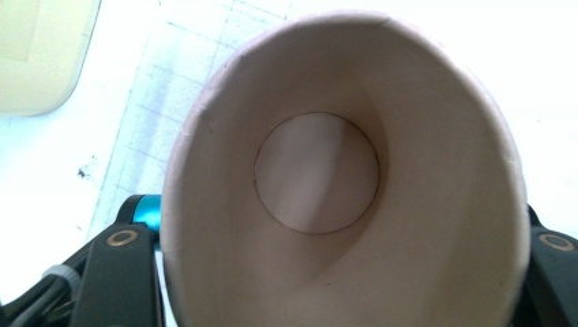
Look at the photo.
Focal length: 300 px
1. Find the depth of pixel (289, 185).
12.1 cm.
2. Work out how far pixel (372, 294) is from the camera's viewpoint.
7.9 cm.
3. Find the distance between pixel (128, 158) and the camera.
13.6 cm.
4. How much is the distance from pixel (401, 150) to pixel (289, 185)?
4.9 cm.
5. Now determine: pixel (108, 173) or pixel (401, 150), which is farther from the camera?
Pixel (108, 173).
